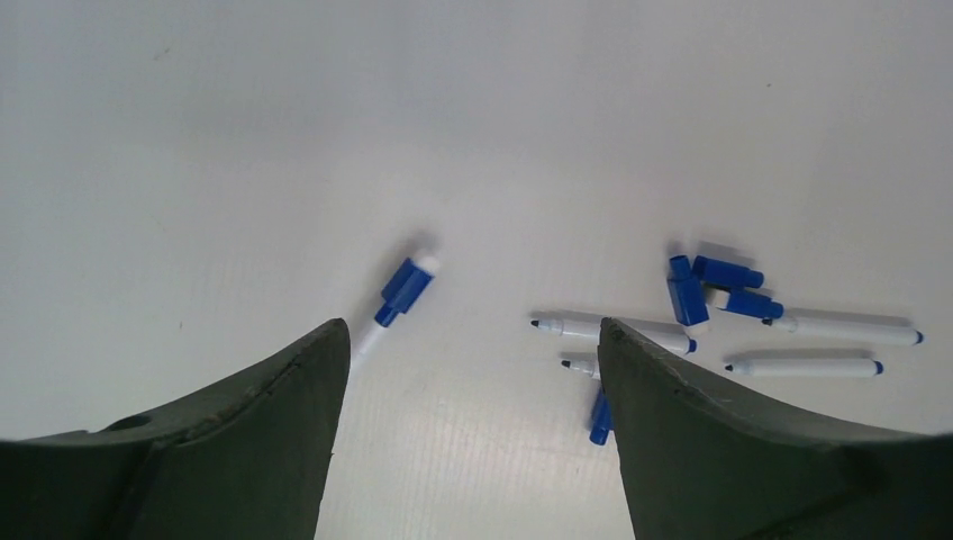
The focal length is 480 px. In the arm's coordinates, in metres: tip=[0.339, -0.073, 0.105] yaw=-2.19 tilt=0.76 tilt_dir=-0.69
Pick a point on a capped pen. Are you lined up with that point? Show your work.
Capped pen: at (395, 302)
Where the gripper would land if lowered straight down: (463, 284)
Error right in the picture ≈ -0.033 m
Error up in the picture ≈ -0.007 m
Picture right, in the arm's axes = (cos(yaw), sin(yaw)) = (cos(-2.19), sin(-2.19)) = (-0.580, -0.814)
Picture up, in the arm's axes = (-sin(yaw), cos(yaw)) = (0.814, -0.580)
Move = error right × picture right + error up × picture up = -0.033 × (-0.580, -0.814) + (-0.007) × (0.814, -0.580) = (0.013, 0.031) m
New position = tip + move = (0.339, -0.073) + (0.013, 0.031) = (0.352, -0.042) m
Length of the move = √(0.013² + 0.031²) = 0.034 m
Lined up (within 0.02 m)? 0.034 ≥ 0.02, so no
